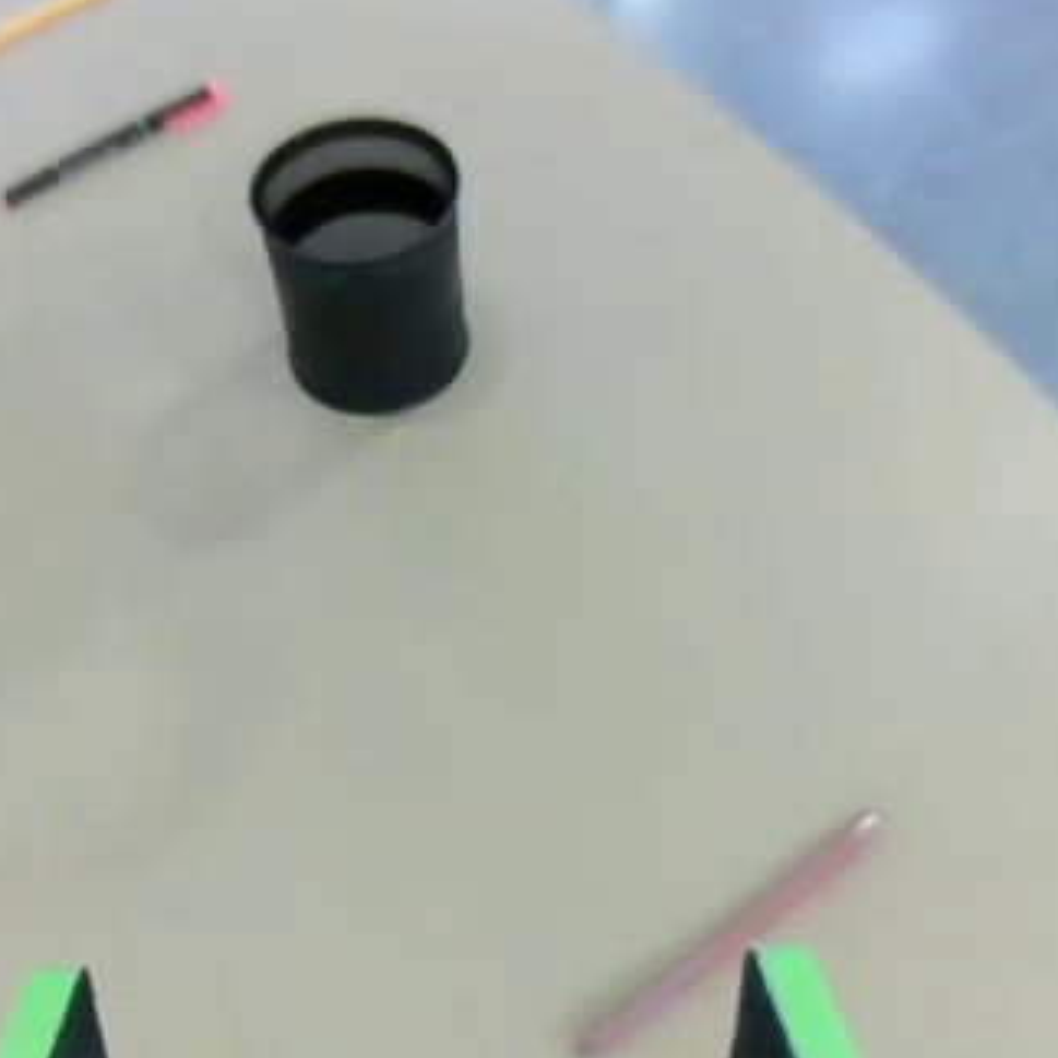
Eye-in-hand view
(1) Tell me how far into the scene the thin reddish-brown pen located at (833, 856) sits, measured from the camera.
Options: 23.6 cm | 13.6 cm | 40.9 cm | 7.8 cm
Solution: 40.9 cm
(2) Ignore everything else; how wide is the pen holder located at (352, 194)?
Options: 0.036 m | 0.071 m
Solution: 0.071 m
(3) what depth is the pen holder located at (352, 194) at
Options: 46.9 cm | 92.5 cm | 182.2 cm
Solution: 46.9 cm
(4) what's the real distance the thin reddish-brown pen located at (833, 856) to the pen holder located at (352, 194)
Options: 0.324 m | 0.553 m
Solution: 0.324 m
